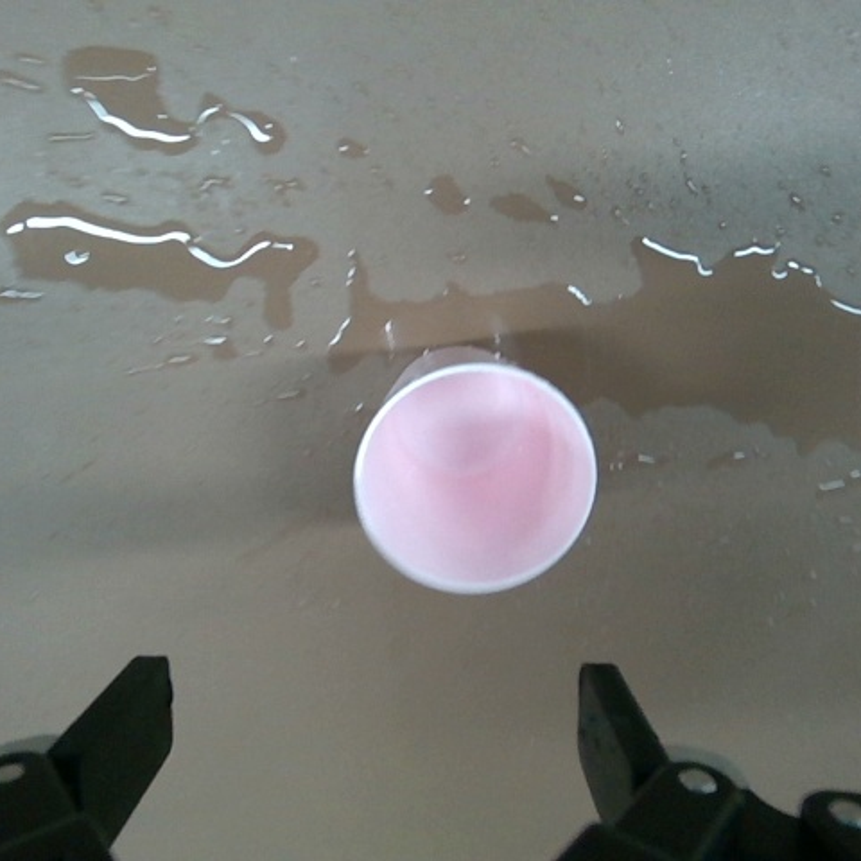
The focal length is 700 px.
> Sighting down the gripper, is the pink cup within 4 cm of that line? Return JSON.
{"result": false}
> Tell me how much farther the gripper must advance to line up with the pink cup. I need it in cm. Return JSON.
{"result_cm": 14.3}
